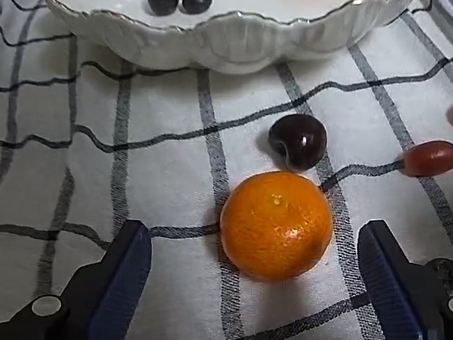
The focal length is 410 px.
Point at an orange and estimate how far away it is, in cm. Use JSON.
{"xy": [275, 217], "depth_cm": 14.8}
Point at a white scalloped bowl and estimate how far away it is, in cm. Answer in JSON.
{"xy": [311, 26], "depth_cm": 18.9}
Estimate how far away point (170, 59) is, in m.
0.211
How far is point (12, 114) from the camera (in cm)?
24.0
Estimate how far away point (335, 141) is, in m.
0.209
